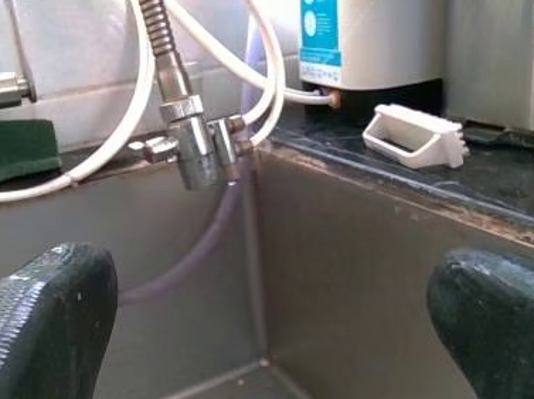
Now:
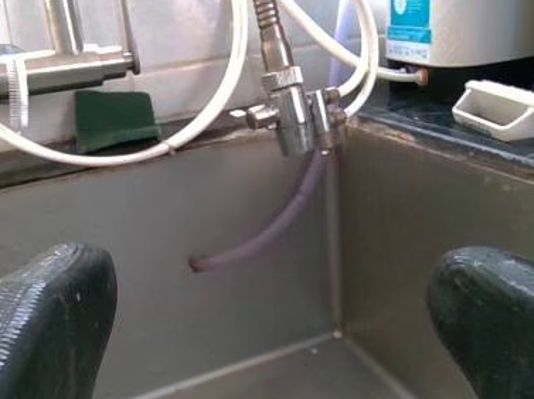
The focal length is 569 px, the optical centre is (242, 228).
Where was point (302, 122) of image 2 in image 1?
[204, 154]
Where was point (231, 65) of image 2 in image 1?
[138, 90]
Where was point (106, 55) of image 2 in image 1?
out of view
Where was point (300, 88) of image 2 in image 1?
[201, 118]
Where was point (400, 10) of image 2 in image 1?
[310, 32]
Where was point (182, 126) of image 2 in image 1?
[87, 156]
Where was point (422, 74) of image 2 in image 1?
[335, 96]
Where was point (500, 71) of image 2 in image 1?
[409, 94]
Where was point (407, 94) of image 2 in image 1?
[321, 116]
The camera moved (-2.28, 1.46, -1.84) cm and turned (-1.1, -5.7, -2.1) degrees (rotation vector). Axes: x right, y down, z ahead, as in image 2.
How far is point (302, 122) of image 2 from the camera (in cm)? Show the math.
In image 1: (204, 154)
Lens distortion: small
With the camera's turn undone = (204, 154) rotated by (1.1, 5.7, 2.1) degrees = (264, 143)
Disparity in x = 264 - 302 = -38 px
Pixels from centre = 264 - 242 = 22 px
Depth = (focal length · move right - pixels from centre · move ahead) / disparity = (569 · (-2.28) - 22 · (-1.84)) / (-38) = (-1297.32 - (-40.48)) / (-38) = -1256.84 / (-38) = 33.1 cm
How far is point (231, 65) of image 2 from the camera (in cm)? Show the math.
In image 1: (138, 90)
Lens distortion: small
With the camera's turn undone = (138, 90) rotated by (1.1, 5.7, 2.1) degrees = (201, 78)
Disparity in x = 201 - 231 = -30 px
Pixels from centre = 201 - 242 = -41 px
Depth = (focal length · move right - pixels from centre · move ahead) / disparity = (569 · (-2.28) - (-41) · (-1.84)) / (-30) = (-1297.32 - 75.44) / (-30) = -1372.76 / (-30) = 45.8 cm
